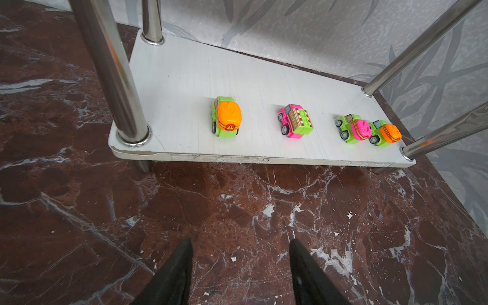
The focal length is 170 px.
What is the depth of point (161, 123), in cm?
18.8
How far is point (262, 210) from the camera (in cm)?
25.0
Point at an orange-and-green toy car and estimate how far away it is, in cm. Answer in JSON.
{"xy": [385, 132], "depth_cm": 29.2}
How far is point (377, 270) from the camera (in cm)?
26.6
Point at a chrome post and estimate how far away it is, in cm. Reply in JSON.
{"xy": [439, 26], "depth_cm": 29.7}
